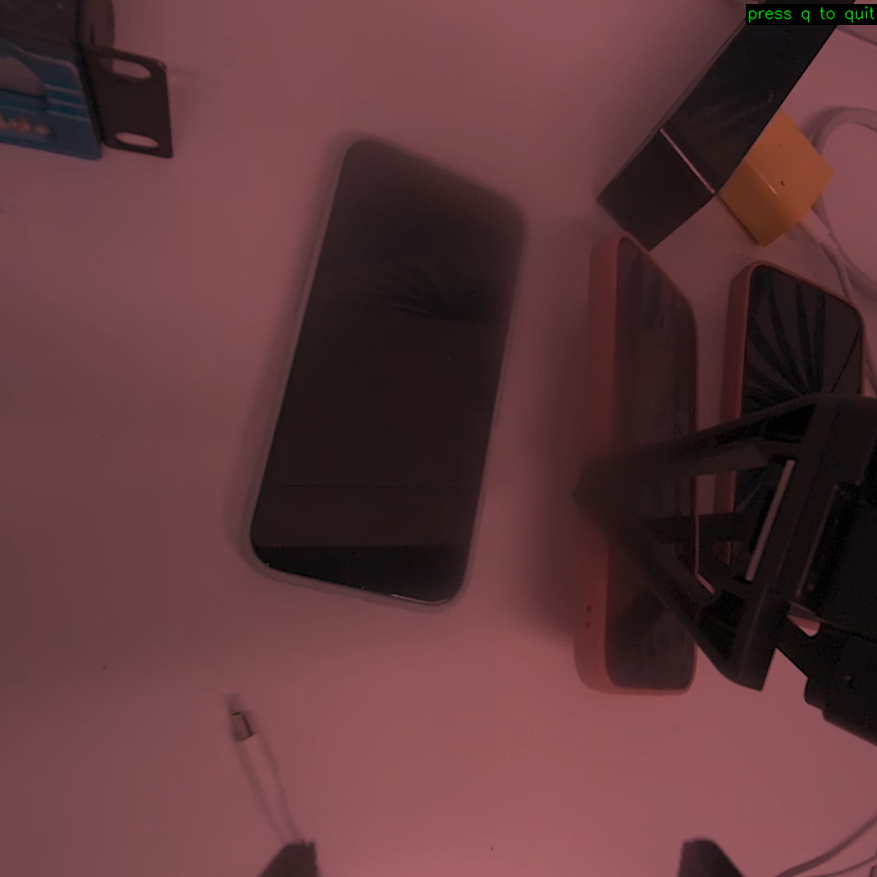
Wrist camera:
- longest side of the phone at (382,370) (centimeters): 14.5
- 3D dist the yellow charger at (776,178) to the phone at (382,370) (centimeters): 19.5
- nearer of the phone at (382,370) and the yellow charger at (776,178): phone
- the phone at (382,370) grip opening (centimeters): 7.2
